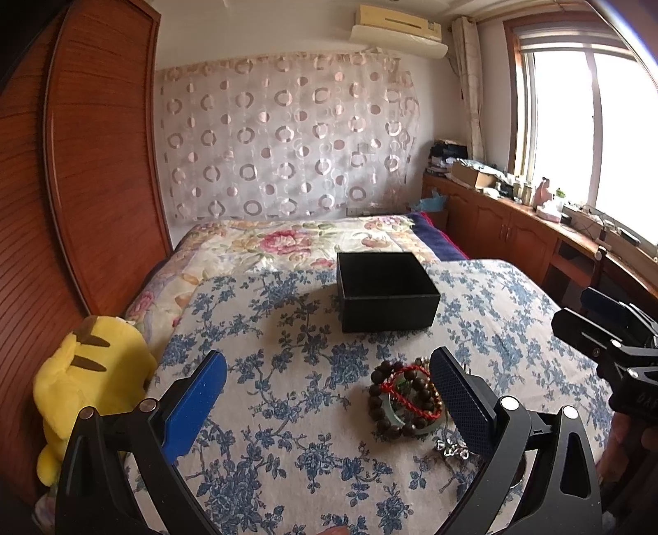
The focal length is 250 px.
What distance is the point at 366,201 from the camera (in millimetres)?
2195

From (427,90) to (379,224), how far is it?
155.8cm

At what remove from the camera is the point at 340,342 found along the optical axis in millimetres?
312

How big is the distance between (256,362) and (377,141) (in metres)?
2.150

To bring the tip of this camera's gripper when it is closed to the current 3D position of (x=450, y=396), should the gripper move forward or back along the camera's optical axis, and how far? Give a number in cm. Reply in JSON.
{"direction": "back", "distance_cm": 4.4}

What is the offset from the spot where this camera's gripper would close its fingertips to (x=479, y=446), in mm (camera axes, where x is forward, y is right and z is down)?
(-73, 49, 19)

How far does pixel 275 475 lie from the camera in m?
0.167

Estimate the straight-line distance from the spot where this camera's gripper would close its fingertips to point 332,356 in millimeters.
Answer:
170

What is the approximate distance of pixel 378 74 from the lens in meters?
1.598

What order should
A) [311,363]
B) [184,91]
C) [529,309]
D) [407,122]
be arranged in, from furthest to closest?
[407,122] > [184,91] > [529,309] > [311,363]

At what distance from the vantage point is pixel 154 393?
0.224m

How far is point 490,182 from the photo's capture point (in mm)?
1499

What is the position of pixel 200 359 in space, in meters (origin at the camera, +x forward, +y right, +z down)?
(0.278, -0.161, 0.099)

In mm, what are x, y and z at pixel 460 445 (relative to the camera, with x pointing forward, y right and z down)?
(180, 126, 159)

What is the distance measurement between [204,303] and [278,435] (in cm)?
25.7

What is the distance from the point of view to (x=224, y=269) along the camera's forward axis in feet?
3.305

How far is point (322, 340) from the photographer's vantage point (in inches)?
12.40

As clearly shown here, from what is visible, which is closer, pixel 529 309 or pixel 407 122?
pixel 529 309

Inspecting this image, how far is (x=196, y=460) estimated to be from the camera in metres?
0.167

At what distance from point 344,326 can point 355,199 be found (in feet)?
6.677

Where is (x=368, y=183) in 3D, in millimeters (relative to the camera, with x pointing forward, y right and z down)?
(2113, 355, -852)

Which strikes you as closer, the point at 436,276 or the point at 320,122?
the point at 436,276

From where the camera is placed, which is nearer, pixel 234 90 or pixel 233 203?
pixel 234 90

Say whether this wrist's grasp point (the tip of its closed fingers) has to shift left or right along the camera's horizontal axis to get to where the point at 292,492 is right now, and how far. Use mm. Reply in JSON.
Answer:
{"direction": "left", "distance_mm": 30}

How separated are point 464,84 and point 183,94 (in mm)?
2396

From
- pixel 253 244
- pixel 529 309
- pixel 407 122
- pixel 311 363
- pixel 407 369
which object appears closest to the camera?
pixel 407 369

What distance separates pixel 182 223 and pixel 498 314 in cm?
237.0
